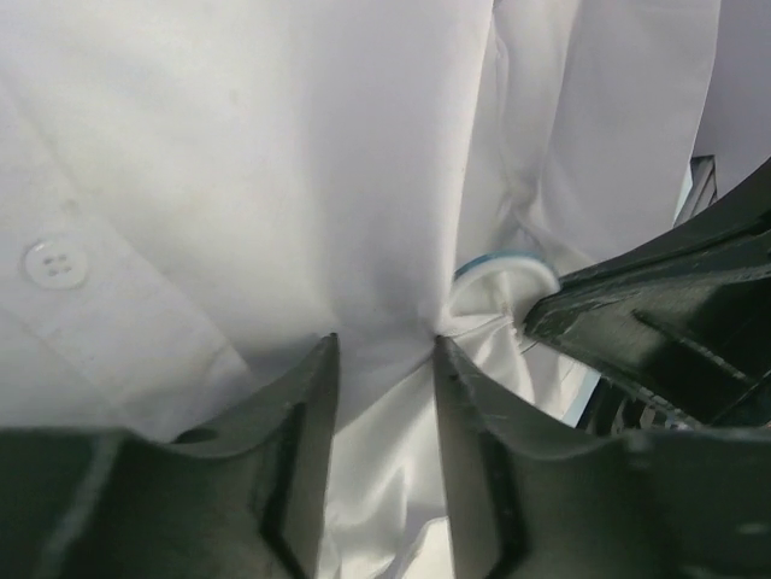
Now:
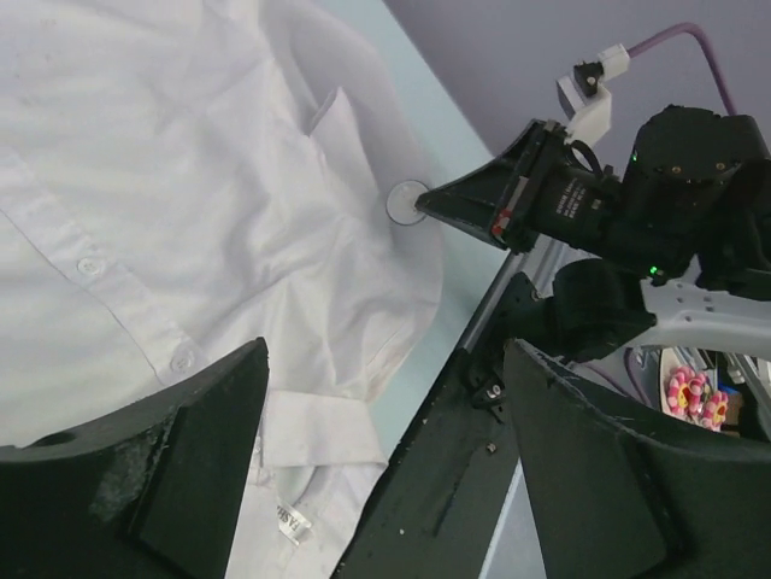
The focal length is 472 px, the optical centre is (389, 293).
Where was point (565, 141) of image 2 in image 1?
moved
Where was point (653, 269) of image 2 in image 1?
moved
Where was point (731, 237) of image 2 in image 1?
moved
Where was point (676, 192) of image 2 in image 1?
moved
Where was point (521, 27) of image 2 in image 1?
out of view
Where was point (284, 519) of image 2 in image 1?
out of view
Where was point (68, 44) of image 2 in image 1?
out of view
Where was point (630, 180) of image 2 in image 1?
moved
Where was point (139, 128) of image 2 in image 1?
out of view
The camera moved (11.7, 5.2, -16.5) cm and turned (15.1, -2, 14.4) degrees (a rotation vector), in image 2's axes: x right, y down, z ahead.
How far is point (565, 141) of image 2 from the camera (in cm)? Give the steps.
Same point in image 1: it moved, so can't triangulate
Depth by eye ≈ 34.9 cm
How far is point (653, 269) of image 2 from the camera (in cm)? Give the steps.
Same point in image 1: it moved, so can't triangulate
Depth by eye ≈ 33.6 cm
